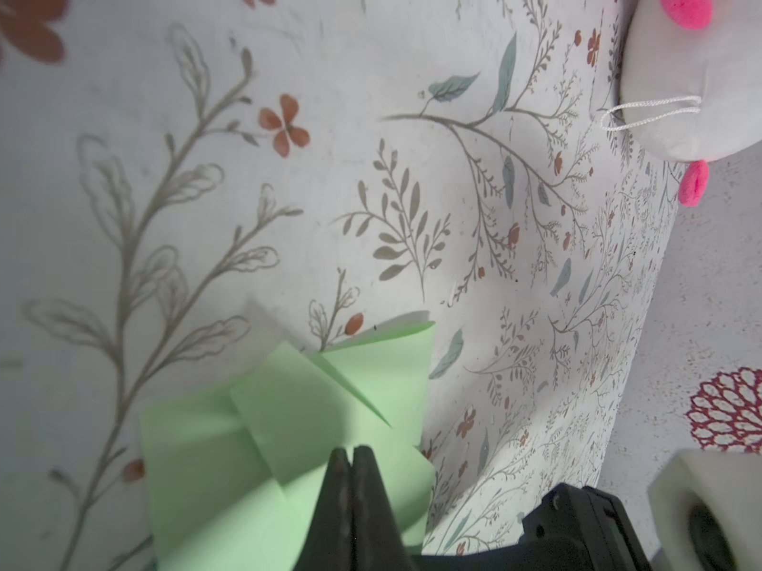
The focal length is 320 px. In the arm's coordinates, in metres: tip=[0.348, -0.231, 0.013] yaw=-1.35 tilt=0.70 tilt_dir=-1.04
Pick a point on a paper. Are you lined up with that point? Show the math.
Paper: at (240, 443)
Where the gripper would land, going straight down: (332, 447)
Offset right in the picture ≈ -0.027 m
Offset up in the picture ≈ 0.014 m
Picture right, in the arm's axes = (cos(yaw), sin(yaw)) = (cos(-1.35), sin(-1.35)) = (0.219, -0.976)
Picture up, in the arm's axes = (-sin(yaw), cos(yaw)) = (0.976, 0.219)
Move = offset right × picture right + offset up × picture up = -0.027 × (0.219, -0.976) + 0.014 × (0.976, 0.219) = (0.008, 0.029) m
Target = tip + move = (0.348, -0.231) + (0.008, 0.029) = (0.356, -0.202) m
Length of the move = √(0.008² + 0.029²) = 0.030 m
Lined up (within 0.02 m)? 0.030 ≥ 0.02, so no
